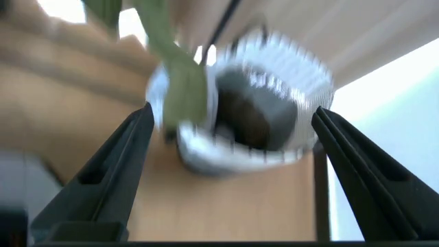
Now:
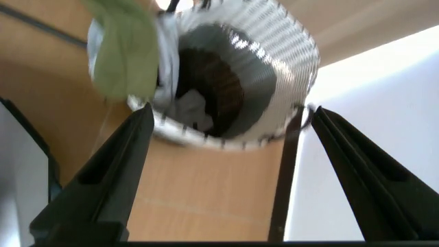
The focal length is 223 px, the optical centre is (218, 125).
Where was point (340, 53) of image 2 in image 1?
[350, 79]
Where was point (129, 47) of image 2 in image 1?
[188, 87]
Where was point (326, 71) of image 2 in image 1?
[341, 97]
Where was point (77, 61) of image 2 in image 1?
[125, 113]
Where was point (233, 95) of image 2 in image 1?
[259, 128]
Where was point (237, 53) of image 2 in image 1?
[258, 91]
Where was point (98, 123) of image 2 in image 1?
[143, 164]
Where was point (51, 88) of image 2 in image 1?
[105, 138]
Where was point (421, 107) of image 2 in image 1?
out of view
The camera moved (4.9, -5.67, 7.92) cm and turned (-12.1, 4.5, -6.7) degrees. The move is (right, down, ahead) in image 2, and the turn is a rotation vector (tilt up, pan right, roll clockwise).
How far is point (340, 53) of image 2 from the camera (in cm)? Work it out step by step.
Match in image 1: (350, 79)
Lens distortion: small
Corrected for the turn = (350, 79) rotated by (12.1, -4.5, 6.7) degrees = (342, 46)
Parallax in y = 46 - 53 = -7 px, too small to triangulate
Depth by eye ≈ 92.9 cm
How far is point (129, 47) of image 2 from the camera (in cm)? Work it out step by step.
Match in image 1: (188, 87)
Lens distortion: small
Corrected for the turn = (188, 87) rotated by (12.1, -4.5, 6.7) degrees = (175, 30)
Parallax in x = 175 - 129 = 46 px
Pixels from centre = 175 - 218 = -43 px
Depth = (focal length · move right - pixels from centre · move ahead) / parallax = (223 · 4.9 - (-43) · 7.92) / 46 = (1092.7 - (-340.56)) / 46 = 1433.26 / 46 = 31.2 cm
